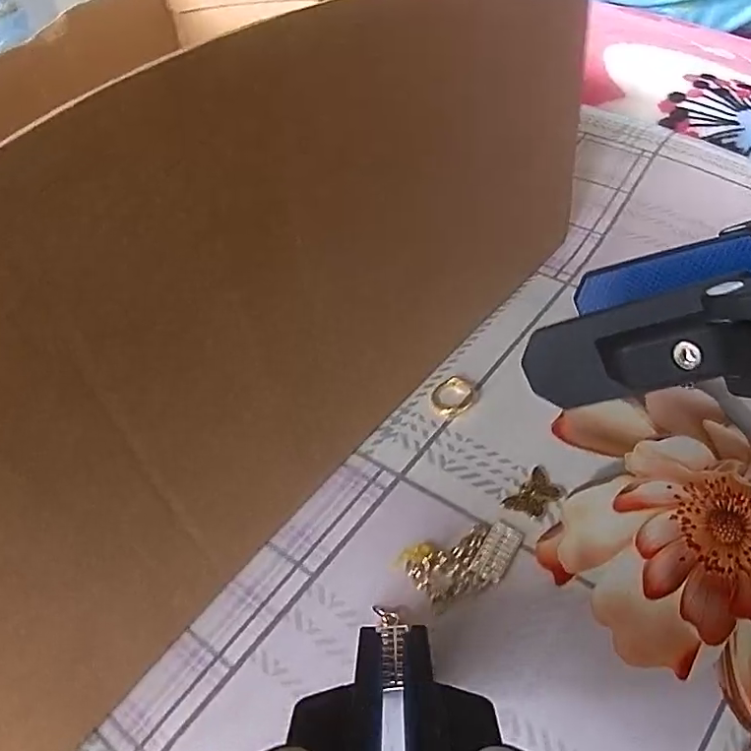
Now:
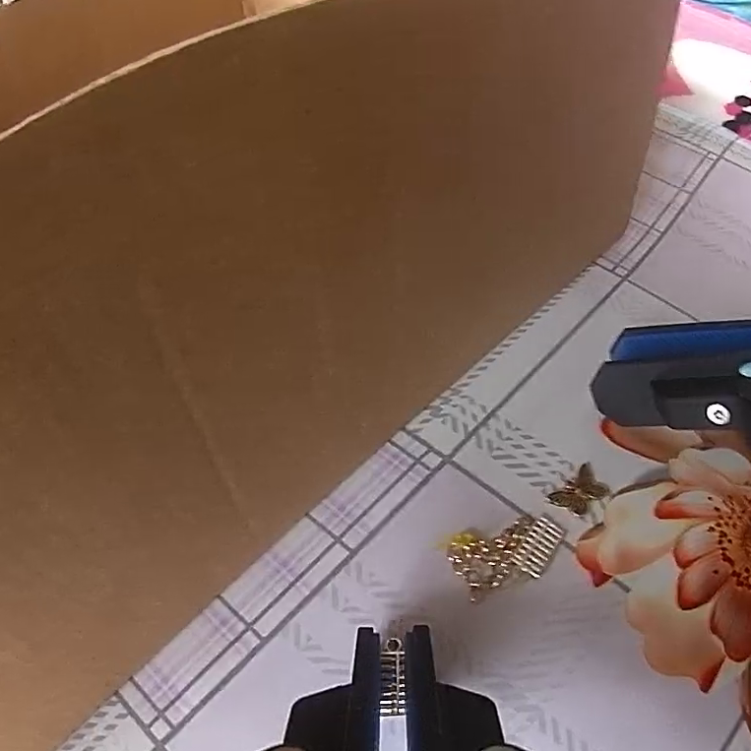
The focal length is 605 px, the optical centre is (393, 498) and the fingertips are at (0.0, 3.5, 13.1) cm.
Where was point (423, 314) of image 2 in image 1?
[358, 335]
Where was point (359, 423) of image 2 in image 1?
[308, 449]
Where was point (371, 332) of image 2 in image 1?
[305, 356]
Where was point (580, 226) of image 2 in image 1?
[517, 236]
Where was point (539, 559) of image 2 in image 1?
[499, 564]
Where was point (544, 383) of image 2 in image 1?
[493, 394]
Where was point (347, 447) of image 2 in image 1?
[298, 473]
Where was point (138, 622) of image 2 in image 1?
[107, 660]
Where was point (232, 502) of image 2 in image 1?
[188, 534]
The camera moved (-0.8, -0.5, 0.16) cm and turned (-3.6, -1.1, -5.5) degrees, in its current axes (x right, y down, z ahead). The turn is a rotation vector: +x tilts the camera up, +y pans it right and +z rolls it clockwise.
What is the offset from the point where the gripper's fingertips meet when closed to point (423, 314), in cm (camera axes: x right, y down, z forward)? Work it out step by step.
Same point in image 1: (358, 335)
Lens distortion: small
Without the rotation = (358, 335) rotated by (3.6, 1.1, 5.5) degrees = (387, 292)
Disparity in x = 387 - 423 = -36 px
Pixels from centre = 387 - 393 = -6 px
Depth = (focal length * move right - pixels from centre * move ahead) / disparity = (605 * (-0.8) - (-6) * 0.16) / (-36) = (-484 - (-0.96)) / (-36) = -483.04 / (-36) = 13.4 cm
Right of the camera = (x - centre x) * depth / focal length = (423 - 393) * 13.4 / 605 = 0.7 cm
Down from the camera = (y - centre y) * depth / focal length = (314 - 498) * 13.4 / 605 = -4.1 cm
From the fingertips = (right, down, depth) - fingertips = (0.7, -4.1, 13.4) - (0.0, 3.5, 13.1) = (0.7, -7.6, 0.3) cm
Between the fingers? no
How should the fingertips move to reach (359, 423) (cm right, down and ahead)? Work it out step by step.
Same point in image 1: (308, 449)
Lens distortion: small
Without the rotation = (308, 449) rotated by (3.6, 1.1, 5.5) degrees = (326, 403)
Disparity in x = 326 - 359 = -33 px
Pixels from centre = 326 - 393 = -67 px
Depth = (focal length * move right - pixels from centre * move ahead) / disparity = (605 * (-0.8) - (-67) * 0.16) / (-33) = (-484 - (-10.72)) / (-33) = -473.28 / (-33) = 14.3 cm
Right of the camera = (x - centre x) * depth / focal length = (359 - 393) * 14.3 / 605 = -0.8 cm
Down from the camera = (y - centre y) * depth / focal length = (423 - 498) * 14.3 / 605 = -1.8 cm
From the fingertips = (right, down, depth) - fingertips = (-0.8, -1.8, 14.3) - (0.0, 3.5, 13.1) = (-0.8, -5.3, 1.2) cm
Between the fingers? no
